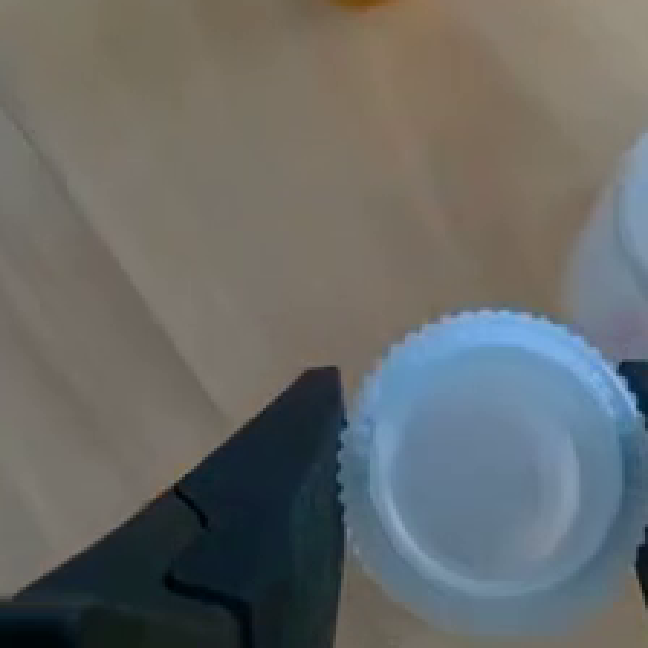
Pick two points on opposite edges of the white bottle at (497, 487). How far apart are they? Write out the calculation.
Real size ≈ 3.1 cm
Opposite edges: (497, 310), (497, 634)
Size in pixels = 634 - 310 = 324 px
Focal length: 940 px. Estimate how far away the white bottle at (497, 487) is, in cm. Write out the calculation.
Distance from the camera = focal length · real size / size in pixels = 940 · 3.1 / 324 = 9.0 cm
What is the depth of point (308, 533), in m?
0.078
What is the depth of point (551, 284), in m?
0.164
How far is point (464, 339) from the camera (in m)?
0.094
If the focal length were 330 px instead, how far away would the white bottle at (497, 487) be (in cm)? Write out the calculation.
Distance from the camera = focal length · real size / size in pixels = 330 · 3.1 / 324 = 3.2 cm
